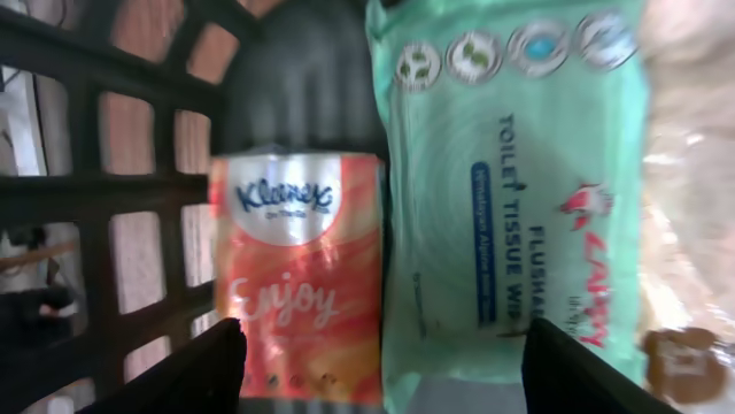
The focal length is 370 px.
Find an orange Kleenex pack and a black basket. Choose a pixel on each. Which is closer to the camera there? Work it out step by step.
Orange Kleenex pack: pixel (306, 276), depth: about 10.9 cm
Black basket: pixel (103, 197), depth: about 8.9 cm
Depths: 8.9 < 10.9
Closer: black basket
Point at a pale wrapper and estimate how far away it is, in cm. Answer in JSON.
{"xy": [678, 357], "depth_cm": 10.6}
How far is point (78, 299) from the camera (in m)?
0.08
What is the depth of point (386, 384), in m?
0.11
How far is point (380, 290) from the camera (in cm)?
11.0
